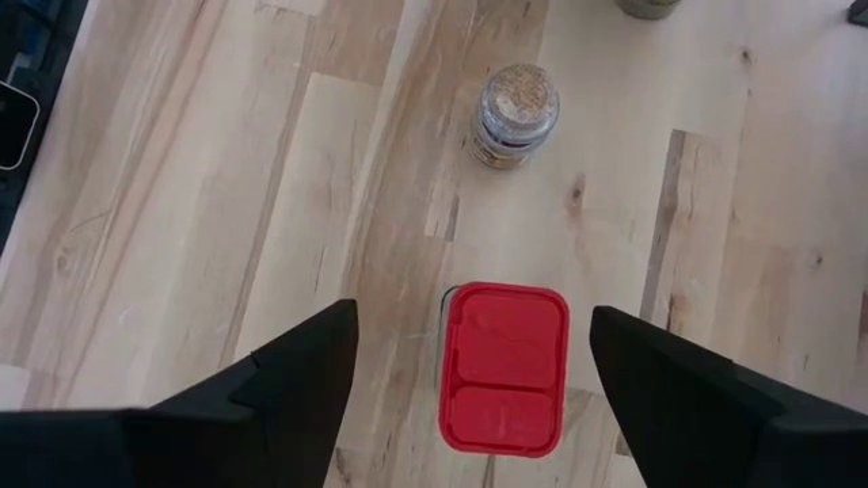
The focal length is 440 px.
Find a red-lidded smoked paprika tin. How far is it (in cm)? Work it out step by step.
Location: (505, 319)
Edges: (496, 453), (507, 285)
Size in pixels = √((507 - 496)² + (453 - 285)²) = 168 px
True size ≈ 6.4 cm
Distance = focal length × true size / size in pixels = 440 × 6.4 / 168 = 16.8 cm
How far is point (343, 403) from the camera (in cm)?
9.6
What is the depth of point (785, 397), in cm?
6.3
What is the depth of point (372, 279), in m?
0.252
